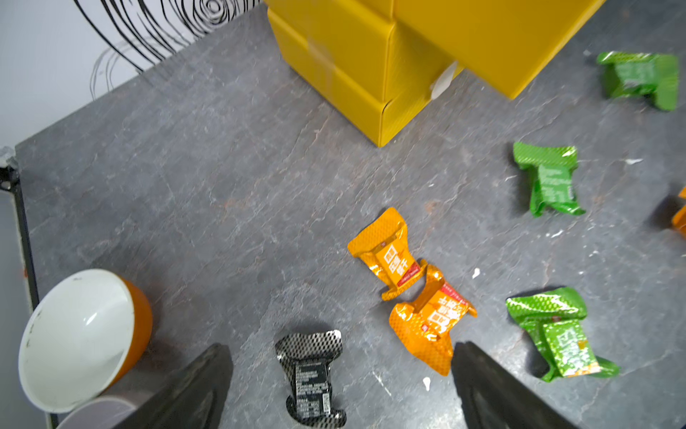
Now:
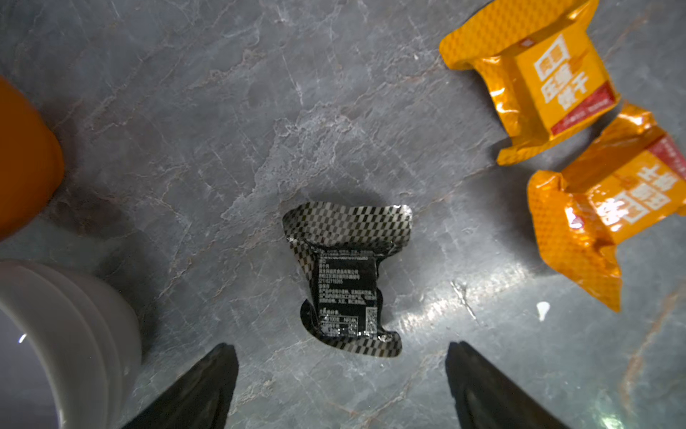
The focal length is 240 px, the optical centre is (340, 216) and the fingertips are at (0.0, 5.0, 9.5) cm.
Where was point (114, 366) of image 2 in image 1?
out of view
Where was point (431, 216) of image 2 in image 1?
[356, 332]
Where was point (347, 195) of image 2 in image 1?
[310, 326]
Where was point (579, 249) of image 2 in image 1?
[429, 342]
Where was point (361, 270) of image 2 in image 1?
[318, 371]
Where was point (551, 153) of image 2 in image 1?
[409, 291]
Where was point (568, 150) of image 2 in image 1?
[417, 288]
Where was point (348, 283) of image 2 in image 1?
[312, 380]
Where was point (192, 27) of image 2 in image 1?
[230, 248]
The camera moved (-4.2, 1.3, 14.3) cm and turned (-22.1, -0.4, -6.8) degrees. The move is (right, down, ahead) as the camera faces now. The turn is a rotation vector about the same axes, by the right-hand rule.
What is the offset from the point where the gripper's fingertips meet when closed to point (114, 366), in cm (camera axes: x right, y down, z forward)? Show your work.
Match in image 1: out of view, so can't triangulate
Depth ≈ 12.0 cm
Right of the camera ≈ -11.4 cm
Down from the camera ≈ 7.1 cm
Offset = (right, down, depth) - fingertips = (-11.4, 7.1, 12.0) - (0.0, 5.0, 9.5) = (-11.4, 2.1, 2.5) cm
Between the fingers? no
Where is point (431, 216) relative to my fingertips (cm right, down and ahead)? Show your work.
Match in image 1: (356, 332)
Lens distortion: small
With the camera's turn undone = (356, 332) rotated by (22.1, 0.4, 6.8) degrees = (349, 233)
Disparity in x = 349 - 431 = -82 px
Pixels from centre = 349 - 340 = 9 px
Depth = (focal length × move right - pixels from centre × move ahead) / disparity = (240 × (-4.2) - 9 × 14.3) / (-82) = (-1008 - 128.7) / (-82) = -1136.7 / (-82) = 13.9 cm
Right of the camera = (x - centre x) × depth / focal length = (431 - 340) × 13.9 / 240 = 5.3 cm
Down from the camera = (y - centre y) × depth / focal length = (216 - 216) × 13.9 / 240 = 0.0 cm
Offset = (right, down, depth) - fingertips = (5.3, 0.0, 13.9) - (0.0, 5.0, 9.5) = (5.3, -5.0, 4.4) cm
Between the fingers? no
